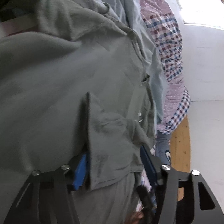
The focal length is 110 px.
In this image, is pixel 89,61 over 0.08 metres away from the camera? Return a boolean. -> true
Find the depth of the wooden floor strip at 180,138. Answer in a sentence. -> The depth is 1.06 metres.
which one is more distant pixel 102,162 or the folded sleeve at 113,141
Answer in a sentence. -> It would be the folded sleeve at 113,141.
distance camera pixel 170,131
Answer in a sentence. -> The depth is 0.82 metres.
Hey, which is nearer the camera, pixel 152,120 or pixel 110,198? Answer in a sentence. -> It's pixel 110,198.
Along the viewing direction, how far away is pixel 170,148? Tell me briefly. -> Roughly 1.04 metres from the viewpoint.
